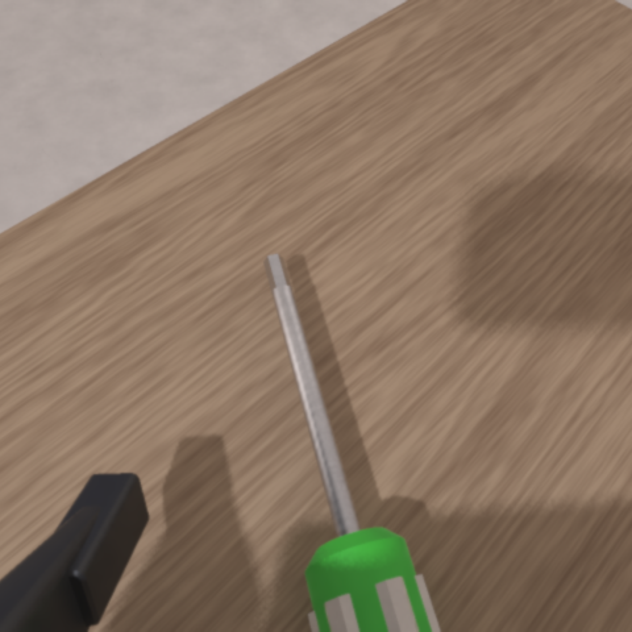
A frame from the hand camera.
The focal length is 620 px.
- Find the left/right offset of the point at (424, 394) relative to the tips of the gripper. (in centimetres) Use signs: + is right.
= +0.6
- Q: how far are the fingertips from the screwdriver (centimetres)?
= 1.5
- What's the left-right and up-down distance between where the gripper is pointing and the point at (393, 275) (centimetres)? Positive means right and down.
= [-0.1, -1.4]
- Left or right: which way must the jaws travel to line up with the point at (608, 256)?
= right
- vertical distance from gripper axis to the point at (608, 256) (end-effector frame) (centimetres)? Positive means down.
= -1.5
